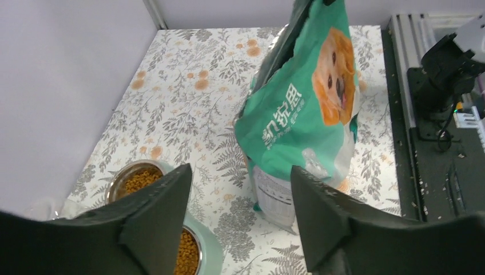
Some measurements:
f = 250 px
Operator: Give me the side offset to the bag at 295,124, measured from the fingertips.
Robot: Approximately 2.0 inches right.
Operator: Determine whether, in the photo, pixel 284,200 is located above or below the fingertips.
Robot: In the photo, pixel 284,200 is below the fingertips.
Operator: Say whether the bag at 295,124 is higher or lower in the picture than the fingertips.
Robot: In the picture, the bag at 295,124 appears higher than the fingertips.
